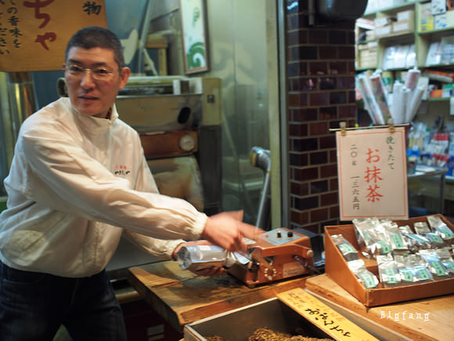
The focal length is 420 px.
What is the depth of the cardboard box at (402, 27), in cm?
514.8
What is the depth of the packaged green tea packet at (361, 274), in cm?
149.6
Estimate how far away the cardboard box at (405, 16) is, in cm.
510.5
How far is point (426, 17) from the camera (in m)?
4.97
